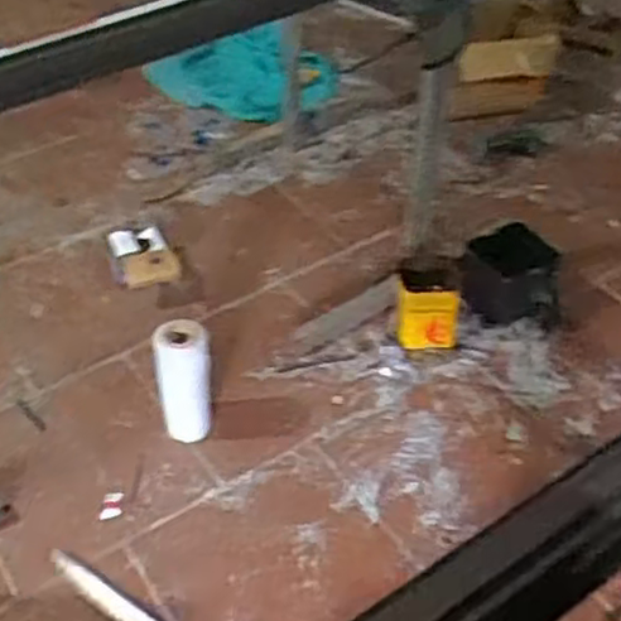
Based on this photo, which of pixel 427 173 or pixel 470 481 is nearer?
pixel 470 481

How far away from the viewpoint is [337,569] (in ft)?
5.073

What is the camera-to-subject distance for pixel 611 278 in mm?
2117

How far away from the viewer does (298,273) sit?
204.5cm

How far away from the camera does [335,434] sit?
68.87 inches

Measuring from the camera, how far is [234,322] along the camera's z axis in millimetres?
1843

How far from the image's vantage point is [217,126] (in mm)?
2478

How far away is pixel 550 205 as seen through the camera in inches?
90.85

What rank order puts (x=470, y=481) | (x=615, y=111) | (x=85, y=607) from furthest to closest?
(x=615, y=111)
(x=470, y=481)
(x=85, y=607)

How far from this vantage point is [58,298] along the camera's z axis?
1.945 meters

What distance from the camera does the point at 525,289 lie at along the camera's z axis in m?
1.993

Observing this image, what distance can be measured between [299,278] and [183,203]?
1.383ft

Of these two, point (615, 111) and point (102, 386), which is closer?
point (102, 386)

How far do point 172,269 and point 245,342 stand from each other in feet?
0.867

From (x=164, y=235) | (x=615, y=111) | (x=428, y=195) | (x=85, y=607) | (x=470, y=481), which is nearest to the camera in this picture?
(x=85, y=607)

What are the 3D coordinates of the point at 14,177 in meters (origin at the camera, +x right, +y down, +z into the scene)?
(-0.803, -0.361, 2.400)

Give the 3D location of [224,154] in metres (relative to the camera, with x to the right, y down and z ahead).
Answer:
(-0.230, -0.416, 2.392)

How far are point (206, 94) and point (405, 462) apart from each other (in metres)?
1.288

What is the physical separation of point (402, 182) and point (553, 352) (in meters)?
0.658

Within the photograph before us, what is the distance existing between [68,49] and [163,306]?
3.281 ft

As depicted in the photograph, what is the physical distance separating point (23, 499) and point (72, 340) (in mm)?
446

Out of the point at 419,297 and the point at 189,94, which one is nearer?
the point at 419,297

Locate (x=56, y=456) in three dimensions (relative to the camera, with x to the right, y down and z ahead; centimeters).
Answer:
(-46.6, 26.7, 164.5)
